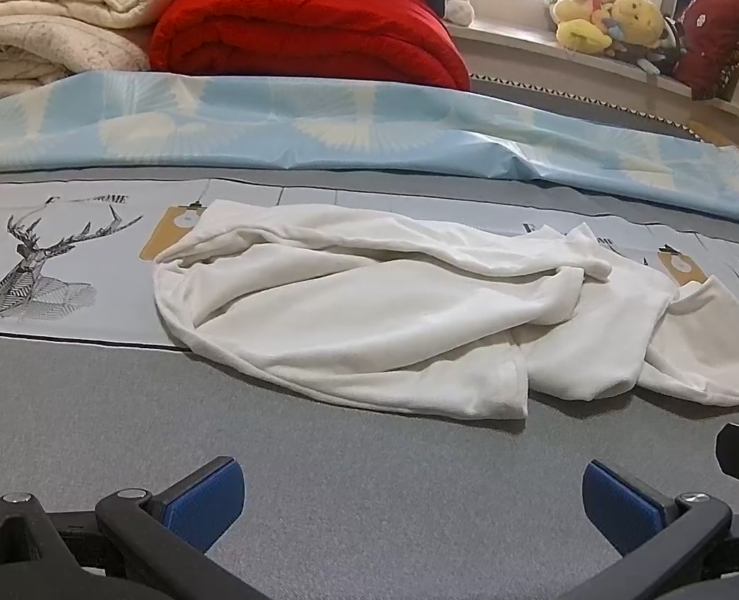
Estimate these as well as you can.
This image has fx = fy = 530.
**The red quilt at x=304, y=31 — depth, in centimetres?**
77.2 cm

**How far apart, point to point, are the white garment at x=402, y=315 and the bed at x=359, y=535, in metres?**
0.183 m

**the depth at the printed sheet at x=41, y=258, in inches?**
18.6 in

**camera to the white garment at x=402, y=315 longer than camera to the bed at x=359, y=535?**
yep

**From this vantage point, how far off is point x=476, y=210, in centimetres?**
63.6 cm

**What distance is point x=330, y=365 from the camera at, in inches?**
14.7 in

